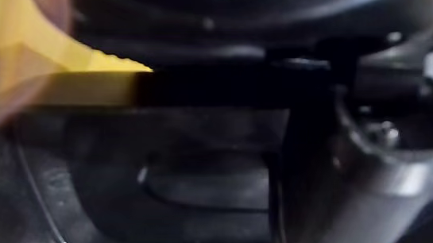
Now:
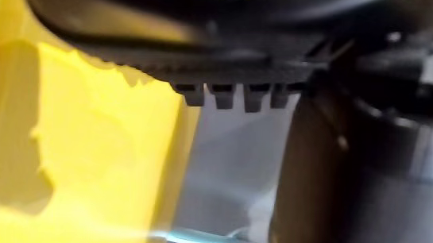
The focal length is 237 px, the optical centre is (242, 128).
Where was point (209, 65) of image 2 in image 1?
on the gripper
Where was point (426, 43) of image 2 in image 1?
on the gripper
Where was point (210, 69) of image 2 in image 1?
on the gripper
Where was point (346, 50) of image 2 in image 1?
on the gripper
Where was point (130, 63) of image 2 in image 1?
on the gripper
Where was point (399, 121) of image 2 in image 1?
on the gripper
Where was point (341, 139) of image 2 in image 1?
on the gripper
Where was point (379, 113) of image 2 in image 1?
on the gripper
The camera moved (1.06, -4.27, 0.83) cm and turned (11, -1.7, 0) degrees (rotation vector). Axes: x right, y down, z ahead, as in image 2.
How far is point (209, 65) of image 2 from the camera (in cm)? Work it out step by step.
In image 1: it moves with the camera, so can't triangulate
Depth by eye ≈ 6.2 cm
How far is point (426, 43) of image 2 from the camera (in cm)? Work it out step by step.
In image 1: it moves with the camera, so can't triangulate
Depth by eye ≈ 5.0 cm
